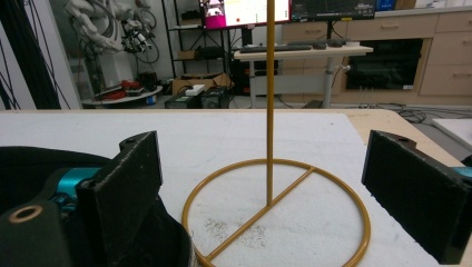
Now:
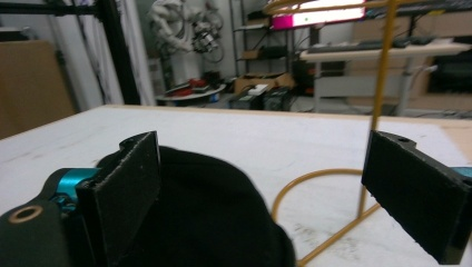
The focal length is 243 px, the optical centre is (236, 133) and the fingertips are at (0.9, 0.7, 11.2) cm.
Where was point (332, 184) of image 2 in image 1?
[248, 175]
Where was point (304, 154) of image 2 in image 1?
[224, 148]
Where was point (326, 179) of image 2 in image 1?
[243, 171]
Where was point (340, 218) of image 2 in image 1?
[251, 208]
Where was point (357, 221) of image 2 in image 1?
[267, 209]
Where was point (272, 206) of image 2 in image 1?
[184, 204]
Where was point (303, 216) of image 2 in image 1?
[216, 210]
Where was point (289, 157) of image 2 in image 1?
[210, 152]
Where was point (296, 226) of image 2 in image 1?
[208, 221]
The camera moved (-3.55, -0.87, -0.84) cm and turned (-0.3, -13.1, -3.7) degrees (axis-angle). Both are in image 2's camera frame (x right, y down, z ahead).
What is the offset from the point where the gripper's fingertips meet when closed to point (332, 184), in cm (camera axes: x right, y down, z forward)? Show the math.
In image 1: (248, 175)
Lens distortion: small
Without the rotation = (248, 175) rotated by (0.3, 13.1, 3.7) degrees = (302, 178)
Shift in x = 302 - 332 = -30 px
Pixels from centre = 302 - 236 = 66 px
Depth = (focal length * move right - pixels from centre * move ahead) / shift = (243 * (-3.55) - 66 * (-0.84)) / (-30) = (-862.65 - (-55.44)) / (-30) = -807.21 / (-30) = 26.9 cm
Right of the camera = (x - centre x) * depth / focal length = (332 - 236) * 26.9 / 243 = 10.6 cm
Down from the camera = (y - centre y) * depth / focal length = (184 - 133) * 26.9 / 243 = 5.6 cm
From the fingertips = (right, down, depth) - fingertips = (10.6, 5.6, 26.9) - (0.9, 0.7, 11.2) = (9.7, 4.9, 15.7) cm
Would closing now pinch that exact spot? no
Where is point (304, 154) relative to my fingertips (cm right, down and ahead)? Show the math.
In image 1: (224, 148)
Lens distortion: small
Without the rotation = (224, 148) rotated by (0.3, 13.1, 3.7) degrees = (279, 148)
Shift in x = 279 - 304 = -25 px
Pixels from centre = 279 - 236 = 43 px
Depth = (focal length * move right - pixels from centre * move ahead) / shift = (243 * (-3.55) - 43 * (-0.84)) / (-25) = (-862.65 - (-36.12)) / (-25) = -826.53 / (-25) = 33.1 cm
Right of the camera = (x - centre x) * depth / focal length = (304 - 236) * 33.1 / 243 = 9.3 cm
Down from the camera = (y - centre y) * depth / focal length = (154 - 133) * 33.1 / 243 = 2.9 cm
From the fingertips = (right, down, depth) - fingertips = (9.3, 2.9, 33.1) - (0.9, 0.7, 11.2) = (8.4, 2.2, 21.9) cm
Would closing now pinch that exact spot? no
